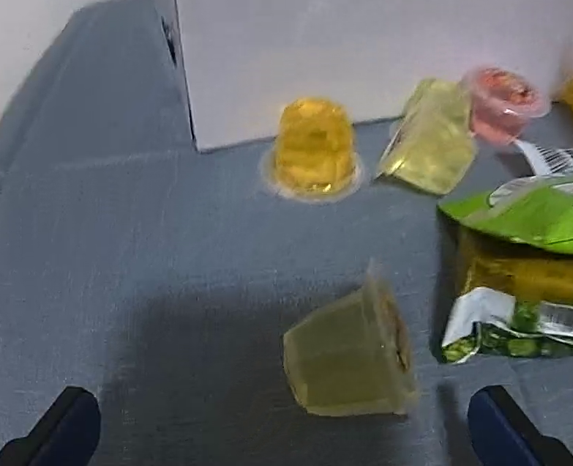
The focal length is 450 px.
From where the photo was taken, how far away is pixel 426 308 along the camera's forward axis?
15.3 cm

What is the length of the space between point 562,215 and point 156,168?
0.169 m

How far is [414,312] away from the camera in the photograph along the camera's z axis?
0.152m

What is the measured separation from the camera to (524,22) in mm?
203

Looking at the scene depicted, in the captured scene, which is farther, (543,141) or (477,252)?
(543,141)

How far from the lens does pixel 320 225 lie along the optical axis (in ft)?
0.587

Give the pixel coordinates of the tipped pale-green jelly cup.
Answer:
(353, 352)

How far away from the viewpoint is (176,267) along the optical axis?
0.540 ft

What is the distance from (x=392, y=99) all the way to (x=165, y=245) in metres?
0.135

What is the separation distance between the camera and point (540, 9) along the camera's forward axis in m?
0.199

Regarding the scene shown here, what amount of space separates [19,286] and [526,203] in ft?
0.624

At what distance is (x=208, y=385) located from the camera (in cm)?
13.4

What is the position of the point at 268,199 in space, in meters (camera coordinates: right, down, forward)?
(-0.008, -0.014, 0.189)

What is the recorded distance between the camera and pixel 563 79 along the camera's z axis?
24.4 centimetres

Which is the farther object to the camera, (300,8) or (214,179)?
(214,179)

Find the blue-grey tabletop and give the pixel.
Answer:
(165, 265)

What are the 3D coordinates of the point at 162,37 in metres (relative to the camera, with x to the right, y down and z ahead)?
(-0.093, -0.148, 0.309)

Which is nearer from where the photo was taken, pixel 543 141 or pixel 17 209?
pixel 17 209

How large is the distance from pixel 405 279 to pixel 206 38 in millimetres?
122
